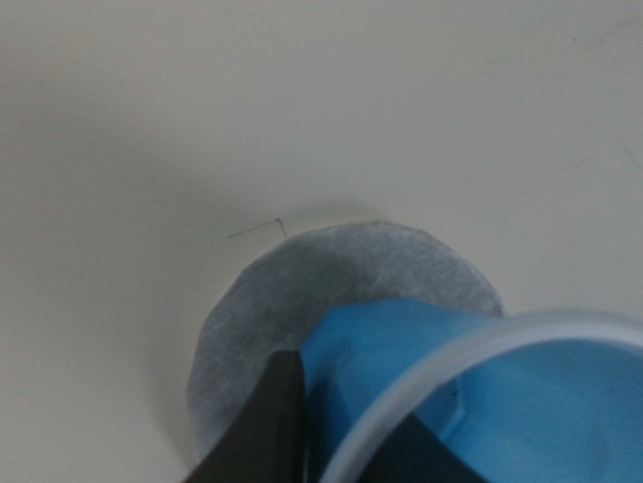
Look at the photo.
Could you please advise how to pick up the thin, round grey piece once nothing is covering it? Gently pinch it by its edge
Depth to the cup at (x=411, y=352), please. 0.151 m.
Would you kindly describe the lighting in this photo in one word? Dim
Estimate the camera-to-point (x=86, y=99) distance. 0.157 m.
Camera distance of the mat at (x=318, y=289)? 0.151 m.
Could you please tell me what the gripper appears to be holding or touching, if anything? A blue cup-like object with a pale rim
